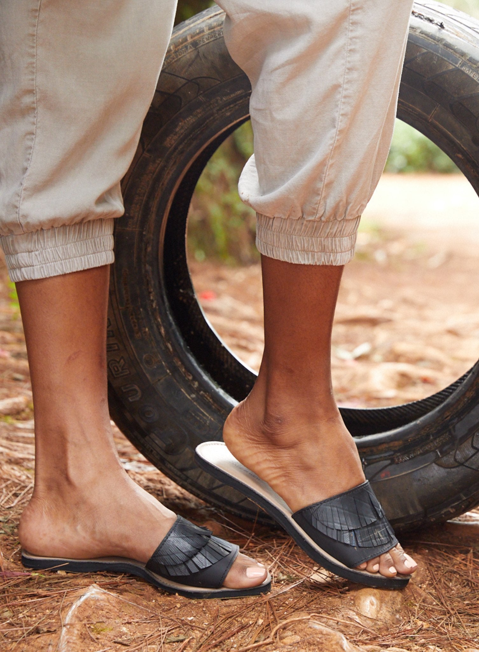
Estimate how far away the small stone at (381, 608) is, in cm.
182.3
